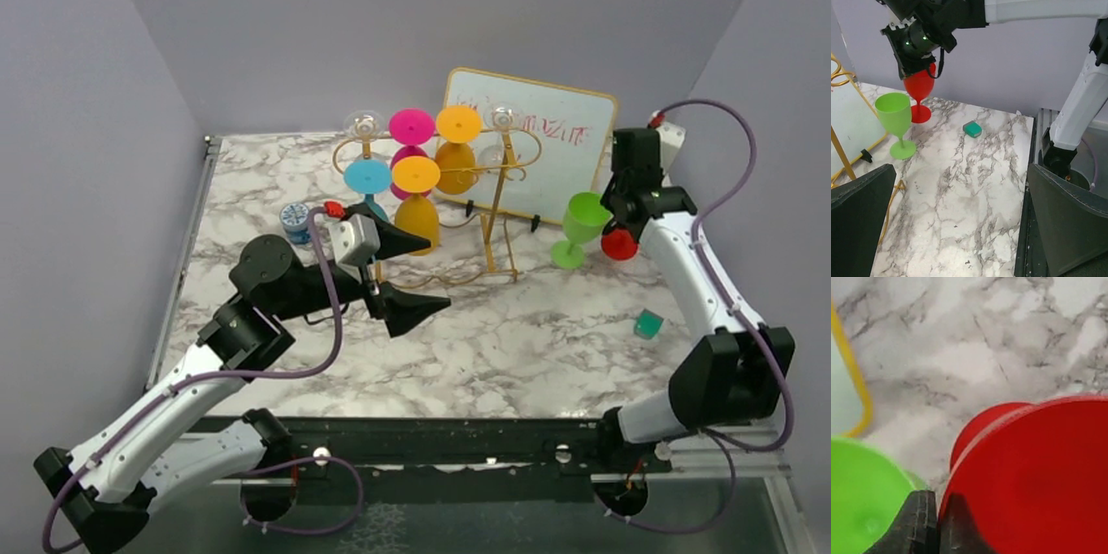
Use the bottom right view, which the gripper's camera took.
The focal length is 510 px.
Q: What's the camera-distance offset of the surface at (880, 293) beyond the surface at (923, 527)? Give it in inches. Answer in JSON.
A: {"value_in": 10.4}
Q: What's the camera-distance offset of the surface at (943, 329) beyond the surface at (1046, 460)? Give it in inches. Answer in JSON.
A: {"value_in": 7.8}
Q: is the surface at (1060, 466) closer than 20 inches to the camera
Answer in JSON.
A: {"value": true}
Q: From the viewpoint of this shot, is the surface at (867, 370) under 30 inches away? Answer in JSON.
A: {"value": true}
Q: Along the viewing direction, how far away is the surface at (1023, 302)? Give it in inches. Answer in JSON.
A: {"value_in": 14.7}
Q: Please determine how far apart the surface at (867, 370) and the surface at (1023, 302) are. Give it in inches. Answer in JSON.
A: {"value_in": 4.8}
